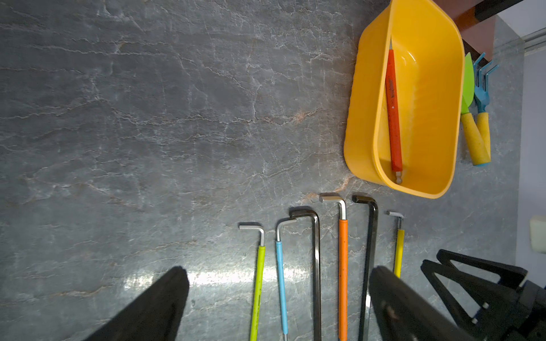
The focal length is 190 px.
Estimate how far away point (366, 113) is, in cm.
23.4
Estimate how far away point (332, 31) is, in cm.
27.1
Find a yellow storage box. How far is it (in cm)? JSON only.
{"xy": [427, 43], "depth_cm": 30.3}
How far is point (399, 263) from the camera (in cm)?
31.3
